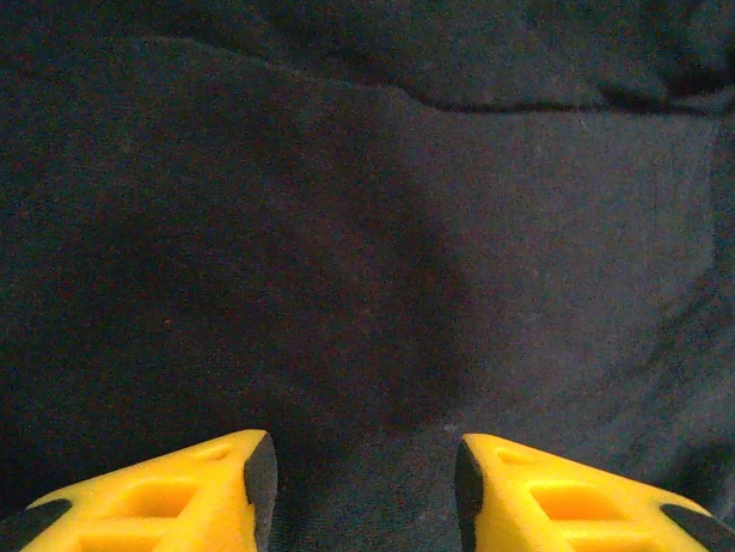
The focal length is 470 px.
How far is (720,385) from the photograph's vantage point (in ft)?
0.52

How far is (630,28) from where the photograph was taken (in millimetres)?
155

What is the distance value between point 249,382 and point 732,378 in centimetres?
16.0

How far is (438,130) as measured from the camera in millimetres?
123

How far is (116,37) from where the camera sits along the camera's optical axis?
9.6cm

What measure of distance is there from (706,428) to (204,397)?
0.16 m

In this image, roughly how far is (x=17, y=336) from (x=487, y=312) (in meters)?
0.10

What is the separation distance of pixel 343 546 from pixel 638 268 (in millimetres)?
120

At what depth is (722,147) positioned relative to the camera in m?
0.17

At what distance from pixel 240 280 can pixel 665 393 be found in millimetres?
138

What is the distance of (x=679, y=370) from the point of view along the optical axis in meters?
0.15

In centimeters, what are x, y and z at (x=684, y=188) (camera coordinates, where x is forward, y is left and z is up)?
(15.7, -10.5, 2.9)

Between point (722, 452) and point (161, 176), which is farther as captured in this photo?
point (722, 452)

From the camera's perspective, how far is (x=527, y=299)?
131mm

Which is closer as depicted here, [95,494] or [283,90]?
[95,494]

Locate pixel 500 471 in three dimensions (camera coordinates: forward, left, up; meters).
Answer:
(0.074, -0.021, -0.031)

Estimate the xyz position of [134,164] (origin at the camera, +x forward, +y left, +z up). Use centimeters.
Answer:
(9.7, 4.8, 2.3)

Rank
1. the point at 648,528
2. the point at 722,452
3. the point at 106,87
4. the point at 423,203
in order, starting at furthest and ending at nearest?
1. the point at 722,452
2. the point at 423,203
3. the point at 106,87
4. the point at 648,528

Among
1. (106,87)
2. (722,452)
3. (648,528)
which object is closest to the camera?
(648,528)

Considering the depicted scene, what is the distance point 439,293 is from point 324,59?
2.49 inches

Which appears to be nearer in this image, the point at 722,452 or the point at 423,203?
the point at 423,203

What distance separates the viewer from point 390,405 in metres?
0.12

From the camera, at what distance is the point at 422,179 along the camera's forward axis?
120 mm
